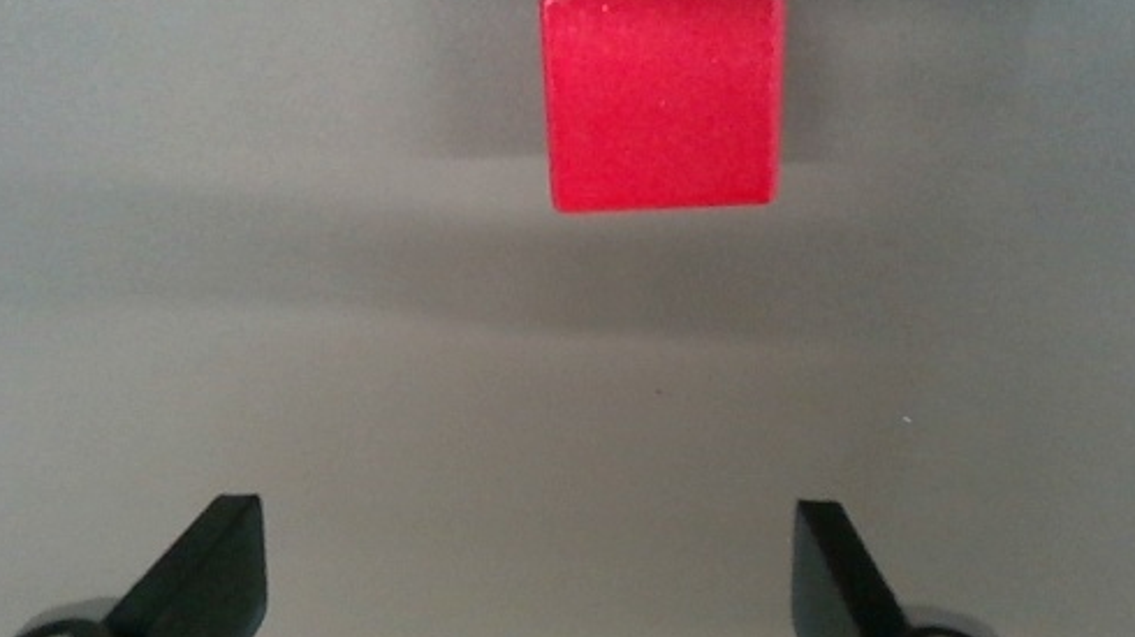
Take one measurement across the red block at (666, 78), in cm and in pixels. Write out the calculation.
True size ≈ 4.8 cm
Opposite edges: (545, 84), (782, 74)
Size in the image = √((782 − 545)² + (84 − 74)²) = 237 px
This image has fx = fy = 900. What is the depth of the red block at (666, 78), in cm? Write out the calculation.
Distance = focal length × true size / size in the image = 900 × 4.8 / 237 = 18.2 cm
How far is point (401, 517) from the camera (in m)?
0.296
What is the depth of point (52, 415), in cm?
28.1
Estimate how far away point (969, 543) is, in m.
0.298
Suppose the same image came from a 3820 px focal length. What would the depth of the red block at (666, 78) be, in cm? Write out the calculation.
Distance = focal length × true size / size in the image = 3820 × 4.8 / 237 = 77.4 cm
